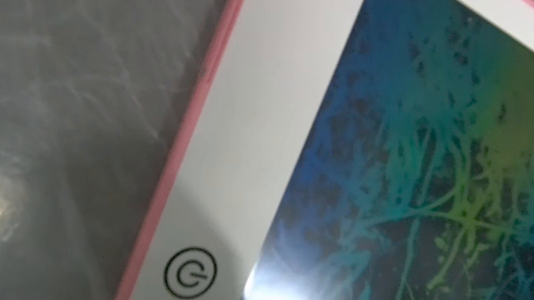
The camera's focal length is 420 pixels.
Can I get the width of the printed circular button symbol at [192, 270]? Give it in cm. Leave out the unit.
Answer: 1.3
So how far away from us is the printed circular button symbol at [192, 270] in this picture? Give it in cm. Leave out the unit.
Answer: 10.2
